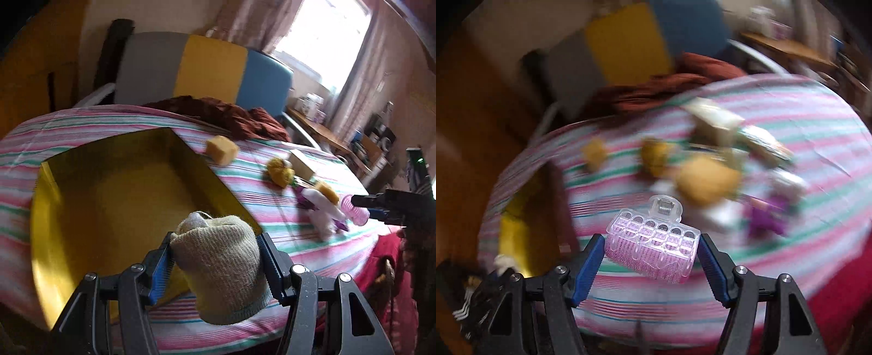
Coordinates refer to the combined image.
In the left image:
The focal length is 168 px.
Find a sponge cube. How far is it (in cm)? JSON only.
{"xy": [221, 149], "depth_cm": 34.2}
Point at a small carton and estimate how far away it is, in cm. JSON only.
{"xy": [301, 162], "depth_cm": 42.9}
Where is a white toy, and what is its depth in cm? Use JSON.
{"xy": [324, 213], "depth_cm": 30.1}
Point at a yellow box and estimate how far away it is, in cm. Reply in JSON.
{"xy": [120, 191], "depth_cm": 24.3}
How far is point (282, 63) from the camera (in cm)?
88.1
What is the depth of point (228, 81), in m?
0.853
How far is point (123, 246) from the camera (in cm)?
18.7
